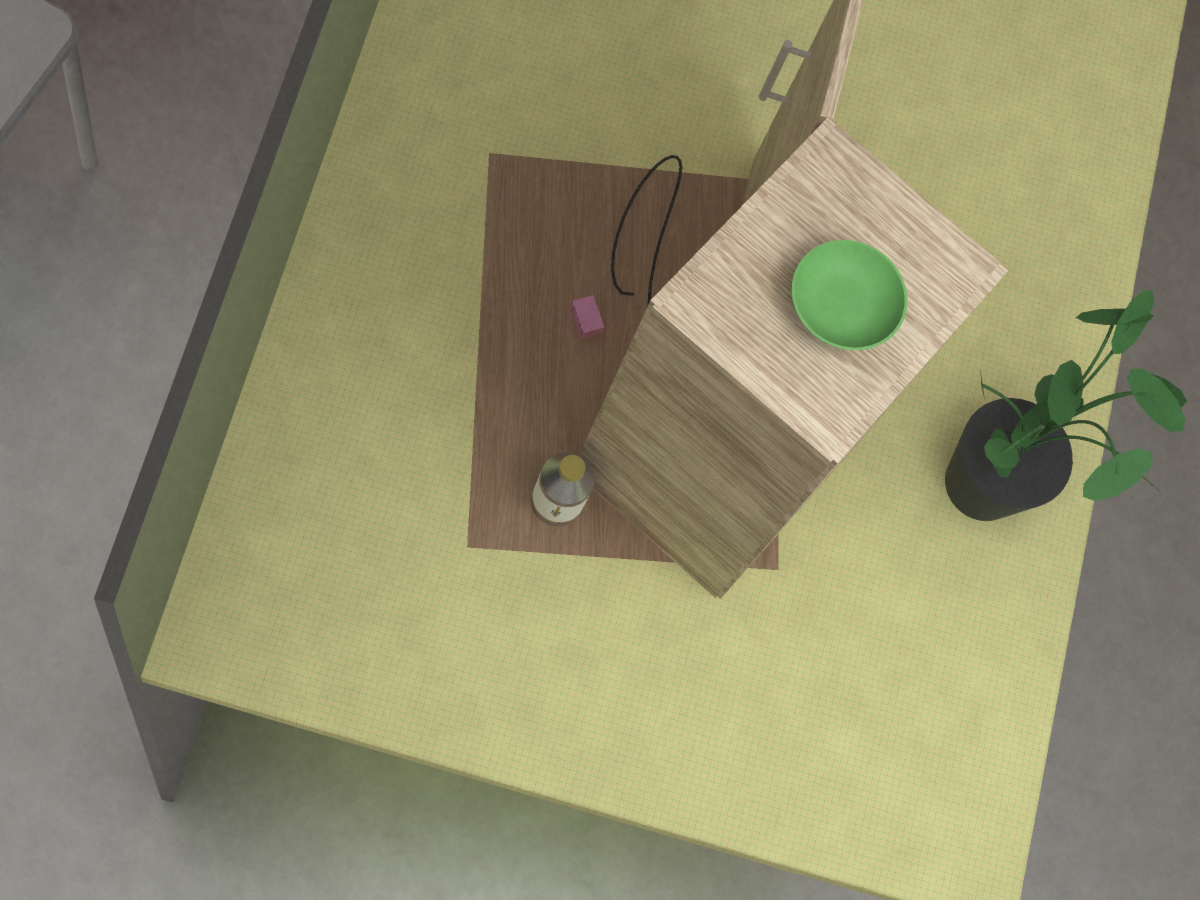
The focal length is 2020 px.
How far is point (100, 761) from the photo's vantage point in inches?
126.26

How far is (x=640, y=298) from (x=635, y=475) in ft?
1.05

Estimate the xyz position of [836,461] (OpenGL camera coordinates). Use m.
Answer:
(0.231, -0.011, -1.971)

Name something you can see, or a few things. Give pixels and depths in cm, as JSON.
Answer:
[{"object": "block", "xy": [587, 316], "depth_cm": 255.1}, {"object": "bottle", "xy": [562, 489], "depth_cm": 237.6}]

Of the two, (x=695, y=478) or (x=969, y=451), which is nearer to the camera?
(x=695, y=478)

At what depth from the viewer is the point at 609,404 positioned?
225.9cm

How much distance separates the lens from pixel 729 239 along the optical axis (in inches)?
79.90

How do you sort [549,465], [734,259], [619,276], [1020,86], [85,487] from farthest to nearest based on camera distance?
[85,487] > [1020,86] > [619,276] > [549,465] > [734,259]

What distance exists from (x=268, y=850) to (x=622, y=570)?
1.04m

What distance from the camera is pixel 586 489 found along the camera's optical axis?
238.9 cm

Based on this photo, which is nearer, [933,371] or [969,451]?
[969,451]

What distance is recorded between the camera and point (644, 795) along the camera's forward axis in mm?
2391

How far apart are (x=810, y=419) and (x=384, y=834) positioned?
1.52 m

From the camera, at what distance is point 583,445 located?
7.946 feet

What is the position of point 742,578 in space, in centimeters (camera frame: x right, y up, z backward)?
(17.6, -15.9, -249.5)

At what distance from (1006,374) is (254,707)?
3.468ft

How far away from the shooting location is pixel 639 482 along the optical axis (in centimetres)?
237.2

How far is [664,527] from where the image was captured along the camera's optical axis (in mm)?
2425
